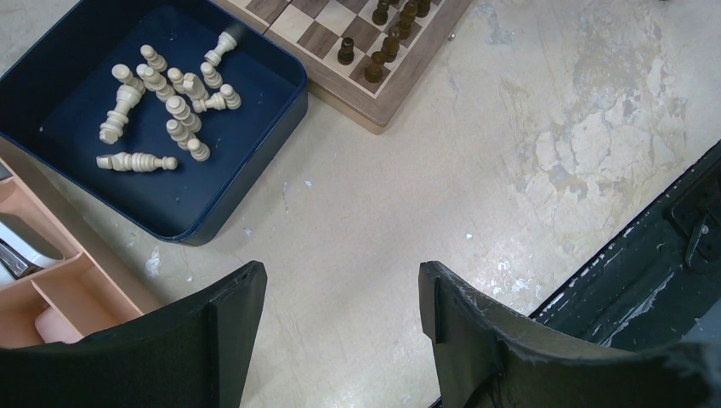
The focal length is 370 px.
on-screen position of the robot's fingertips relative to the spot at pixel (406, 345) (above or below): Above
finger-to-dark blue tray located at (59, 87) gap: 33.6 cm
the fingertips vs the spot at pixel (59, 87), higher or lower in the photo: Lower
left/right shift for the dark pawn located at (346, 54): Left by 1.0 cm
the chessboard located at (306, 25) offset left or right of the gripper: Left by 4.9 cm
